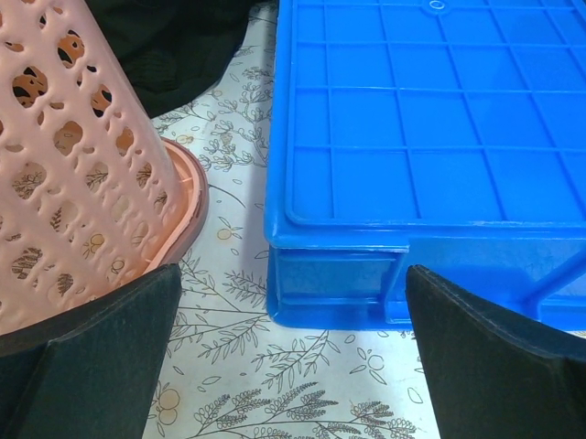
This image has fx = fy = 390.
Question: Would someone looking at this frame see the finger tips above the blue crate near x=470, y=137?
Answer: No.

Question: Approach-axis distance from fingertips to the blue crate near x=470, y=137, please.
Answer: ~6.6 cm.

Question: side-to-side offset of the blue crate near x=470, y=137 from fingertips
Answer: Right by 8.1 cm.

